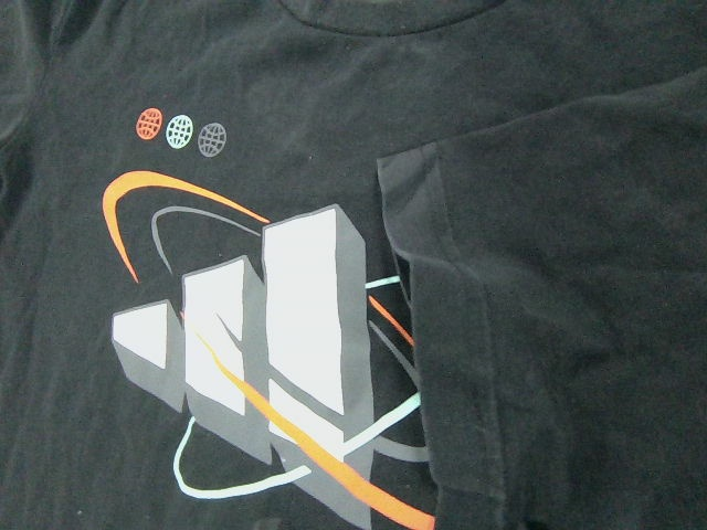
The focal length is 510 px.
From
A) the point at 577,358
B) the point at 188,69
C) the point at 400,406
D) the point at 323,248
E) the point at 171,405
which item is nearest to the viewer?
the point at 577,358

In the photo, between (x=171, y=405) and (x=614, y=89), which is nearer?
(x=614, y=89)

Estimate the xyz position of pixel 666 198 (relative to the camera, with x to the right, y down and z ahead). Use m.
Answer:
(0.102, -0.021, 0.167)

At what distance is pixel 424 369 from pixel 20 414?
0.241 meters

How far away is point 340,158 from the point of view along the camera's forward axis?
0.729 feet

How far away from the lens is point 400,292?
203 millimetres

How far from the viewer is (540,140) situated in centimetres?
18.7

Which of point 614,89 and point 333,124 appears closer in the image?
point 614,89

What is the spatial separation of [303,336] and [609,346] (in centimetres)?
11.7

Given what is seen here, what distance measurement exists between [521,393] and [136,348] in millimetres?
188

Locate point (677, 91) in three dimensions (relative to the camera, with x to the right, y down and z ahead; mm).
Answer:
(108, -58, 171)

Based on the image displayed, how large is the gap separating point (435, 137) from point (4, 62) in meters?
0.314

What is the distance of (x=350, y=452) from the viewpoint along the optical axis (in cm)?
20.0

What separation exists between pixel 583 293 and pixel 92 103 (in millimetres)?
279

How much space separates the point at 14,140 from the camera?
1.027 feet

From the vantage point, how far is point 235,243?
0.240 m

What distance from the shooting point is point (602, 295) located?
17.0cm

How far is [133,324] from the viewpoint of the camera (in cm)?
25.9

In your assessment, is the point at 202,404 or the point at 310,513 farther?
the point at 202,404

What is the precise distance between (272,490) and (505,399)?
0.109 metres

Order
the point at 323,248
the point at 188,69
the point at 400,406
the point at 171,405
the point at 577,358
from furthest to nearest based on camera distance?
the point at 188,69 > the point at 171,405 > the point at 323,248 > the point at 400,406 > the point at 577,358

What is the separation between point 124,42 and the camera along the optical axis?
29.1cm

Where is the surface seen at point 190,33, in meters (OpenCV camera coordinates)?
(-0.087, -0.122, 0.271)
